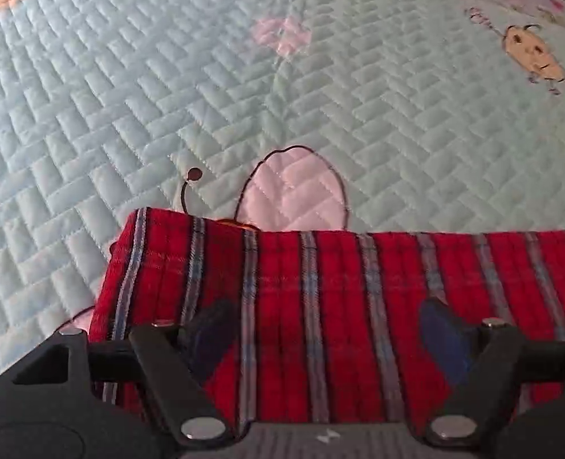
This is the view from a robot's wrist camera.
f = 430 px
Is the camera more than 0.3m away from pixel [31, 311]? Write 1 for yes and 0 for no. 0
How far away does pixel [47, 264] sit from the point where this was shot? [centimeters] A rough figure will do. 19cm
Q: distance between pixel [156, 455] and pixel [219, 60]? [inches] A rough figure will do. 11in
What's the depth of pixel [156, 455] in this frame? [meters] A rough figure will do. 0.06m
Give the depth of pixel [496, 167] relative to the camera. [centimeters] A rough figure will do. 24cm
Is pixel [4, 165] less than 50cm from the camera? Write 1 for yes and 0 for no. 1
